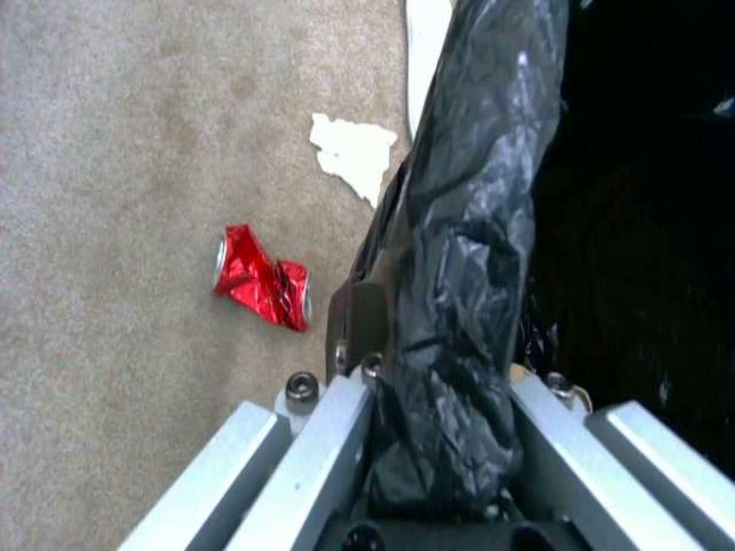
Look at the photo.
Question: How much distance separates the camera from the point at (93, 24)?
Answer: ~446 mm

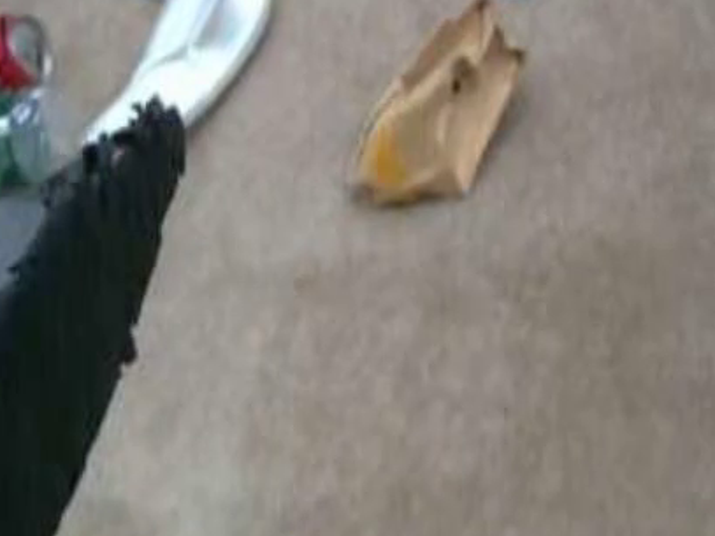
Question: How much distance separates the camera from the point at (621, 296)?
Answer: ~607 mm

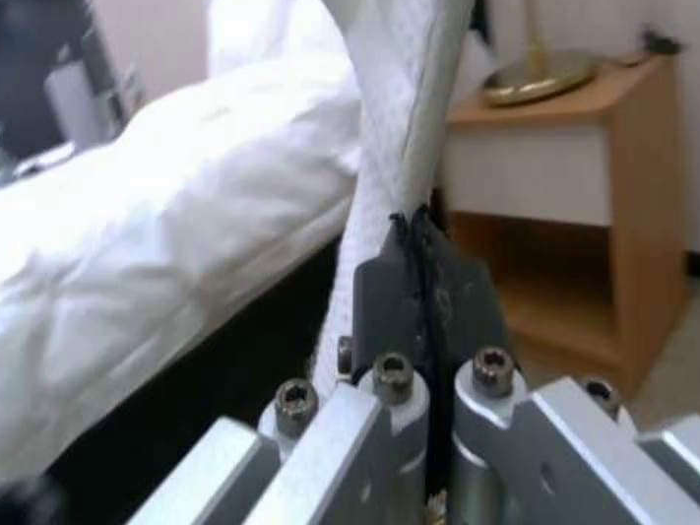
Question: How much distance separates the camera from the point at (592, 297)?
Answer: ~1048 mm

